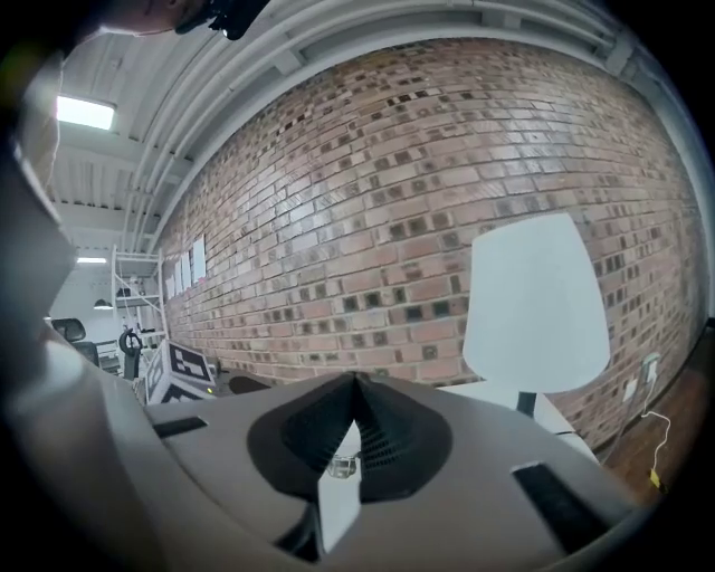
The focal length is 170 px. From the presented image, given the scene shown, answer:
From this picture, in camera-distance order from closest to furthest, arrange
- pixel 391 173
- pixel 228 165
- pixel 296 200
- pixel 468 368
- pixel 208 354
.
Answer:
pixel 468 368 < pixel 391 173 < pixel 296 200 < pixel 228 165 < pixel 208 354

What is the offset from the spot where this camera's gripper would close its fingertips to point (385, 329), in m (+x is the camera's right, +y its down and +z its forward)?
(0.092, 0.075, 0.374)

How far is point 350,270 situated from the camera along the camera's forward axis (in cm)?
51.4

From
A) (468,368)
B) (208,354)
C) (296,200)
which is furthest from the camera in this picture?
(208,354)

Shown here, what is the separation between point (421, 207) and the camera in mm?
435

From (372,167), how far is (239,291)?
0.76 metres

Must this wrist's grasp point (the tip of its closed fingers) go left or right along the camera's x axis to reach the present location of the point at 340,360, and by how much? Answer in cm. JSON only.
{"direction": "left", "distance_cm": 4.9}

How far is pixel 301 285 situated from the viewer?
0.58 meters

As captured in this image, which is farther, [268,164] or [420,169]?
[268,164]

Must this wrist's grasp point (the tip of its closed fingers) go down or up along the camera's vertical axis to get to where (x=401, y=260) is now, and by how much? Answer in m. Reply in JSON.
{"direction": "up", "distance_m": 0.122}

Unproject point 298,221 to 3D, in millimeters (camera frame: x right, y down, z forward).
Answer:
(-211, -231, 575)

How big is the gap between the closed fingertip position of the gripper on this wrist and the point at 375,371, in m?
0.45

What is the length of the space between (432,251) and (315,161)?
0.54 meters

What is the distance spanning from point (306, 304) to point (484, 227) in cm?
59.8

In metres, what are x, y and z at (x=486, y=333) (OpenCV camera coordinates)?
(0.147, 0.055, 0.160)

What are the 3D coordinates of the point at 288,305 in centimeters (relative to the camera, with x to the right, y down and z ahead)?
(-25.3, 7.5, 59.9)

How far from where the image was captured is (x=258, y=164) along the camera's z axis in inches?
25.66

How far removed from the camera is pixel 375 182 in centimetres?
47.5

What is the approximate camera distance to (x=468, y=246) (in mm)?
398

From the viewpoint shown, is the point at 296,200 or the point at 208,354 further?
the point at 208,354

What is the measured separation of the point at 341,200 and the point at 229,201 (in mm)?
693

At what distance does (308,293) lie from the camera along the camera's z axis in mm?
568

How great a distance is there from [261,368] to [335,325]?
461mm

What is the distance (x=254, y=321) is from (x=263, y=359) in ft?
0.57

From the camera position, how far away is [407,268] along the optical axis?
0.46 metres

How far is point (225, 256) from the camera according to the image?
73.8cm

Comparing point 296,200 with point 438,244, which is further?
point 296,200
